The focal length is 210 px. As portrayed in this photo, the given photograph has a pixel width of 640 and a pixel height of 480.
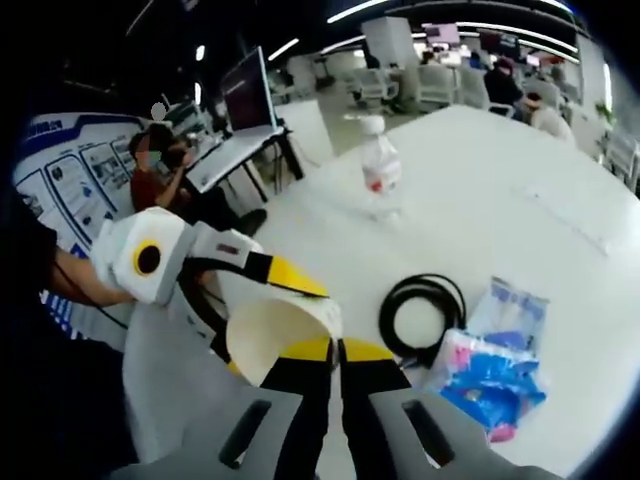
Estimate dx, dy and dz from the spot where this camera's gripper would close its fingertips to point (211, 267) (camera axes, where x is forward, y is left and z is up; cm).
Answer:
(3.4, 11.4, 3.6)

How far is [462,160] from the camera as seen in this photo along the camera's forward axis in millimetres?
419

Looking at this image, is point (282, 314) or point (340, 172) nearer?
point (282, 314)

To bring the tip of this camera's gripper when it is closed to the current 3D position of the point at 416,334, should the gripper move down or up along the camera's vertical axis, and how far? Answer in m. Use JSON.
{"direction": "down", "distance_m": 0.051}

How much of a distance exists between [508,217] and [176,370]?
0.672m

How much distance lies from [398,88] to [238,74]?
3342 millimetres

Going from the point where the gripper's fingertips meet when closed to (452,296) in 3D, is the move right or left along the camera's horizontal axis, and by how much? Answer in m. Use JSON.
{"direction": "right", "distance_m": 0.138}

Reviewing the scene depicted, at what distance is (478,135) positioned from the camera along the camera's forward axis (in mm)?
488

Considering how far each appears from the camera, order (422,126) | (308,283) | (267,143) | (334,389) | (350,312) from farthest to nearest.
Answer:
1. (422,126)
2. (267,143)
3. (350,312)
4. (334,389)
5. (308,283)

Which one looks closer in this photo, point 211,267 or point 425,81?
point 211,267

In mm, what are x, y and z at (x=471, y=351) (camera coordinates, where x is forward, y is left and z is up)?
(155, -137, -105)

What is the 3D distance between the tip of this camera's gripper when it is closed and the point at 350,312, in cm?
14.6

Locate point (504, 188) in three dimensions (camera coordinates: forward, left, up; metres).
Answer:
(0.322, -0.361, 0.117)

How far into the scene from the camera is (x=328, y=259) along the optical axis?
0.342 meters

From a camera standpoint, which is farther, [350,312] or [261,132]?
[261,132]

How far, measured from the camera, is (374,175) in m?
0.291

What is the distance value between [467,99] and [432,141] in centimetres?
201.6

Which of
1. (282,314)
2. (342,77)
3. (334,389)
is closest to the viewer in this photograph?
(282,314)

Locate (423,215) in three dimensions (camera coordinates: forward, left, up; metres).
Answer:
(0.343, -0.160, 0.050)

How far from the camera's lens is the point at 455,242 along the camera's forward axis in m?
0.286

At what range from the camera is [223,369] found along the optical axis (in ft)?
0.845

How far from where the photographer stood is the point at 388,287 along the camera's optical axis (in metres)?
0.276

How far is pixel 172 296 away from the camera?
143 mm

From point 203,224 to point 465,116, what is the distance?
93.6cm

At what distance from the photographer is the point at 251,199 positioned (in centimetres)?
163.5

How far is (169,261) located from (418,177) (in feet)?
1.492

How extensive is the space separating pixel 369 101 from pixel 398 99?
2.042 ft
